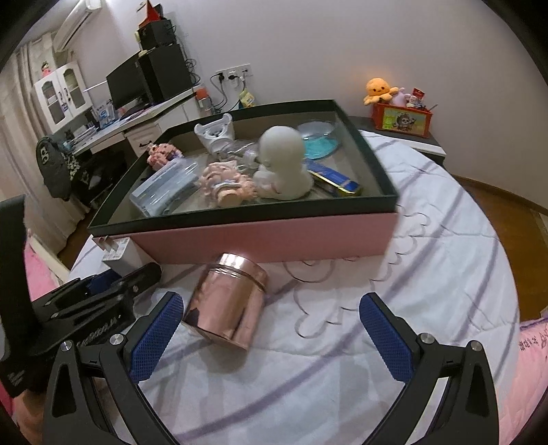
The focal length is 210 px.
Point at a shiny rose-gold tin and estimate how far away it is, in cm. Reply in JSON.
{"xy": [228, 301], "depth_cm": 11.4}
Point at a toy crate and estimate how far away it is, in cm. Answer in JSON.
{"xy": [401, 120], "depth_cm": 82.9}
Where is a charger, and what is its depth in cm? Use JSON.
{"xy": [120, 253], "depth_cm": 13.6}
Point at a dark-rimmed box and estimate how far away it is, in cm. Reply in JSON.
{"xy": [240, 216], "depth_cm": 13.1}
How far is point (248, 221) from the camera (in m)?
0.133
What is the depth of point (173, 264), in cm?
18.1
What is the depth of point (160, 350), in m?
0.075
